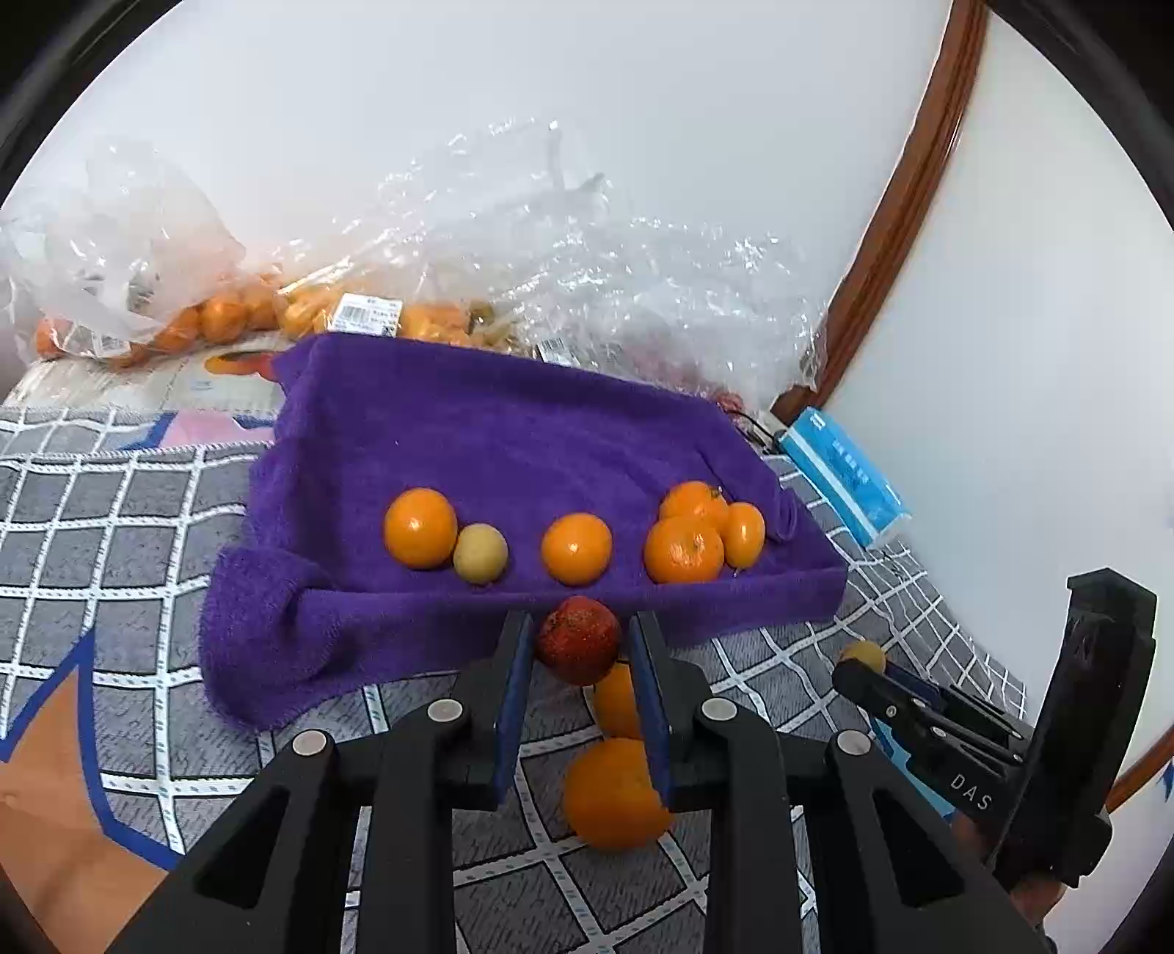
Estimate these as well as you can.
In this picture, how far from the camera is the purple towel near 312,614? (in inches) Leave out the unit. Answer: 4.4
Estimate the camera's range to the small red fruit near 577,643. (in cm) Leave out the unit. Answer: 11.4
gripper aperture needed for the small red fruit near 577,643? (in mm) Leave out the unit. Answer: 22
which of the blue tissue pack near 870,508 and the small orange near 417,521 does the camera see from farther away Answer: blue tissue pack
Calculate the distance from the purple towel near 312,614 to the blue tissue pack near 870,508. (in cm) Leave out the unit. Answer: 44.5
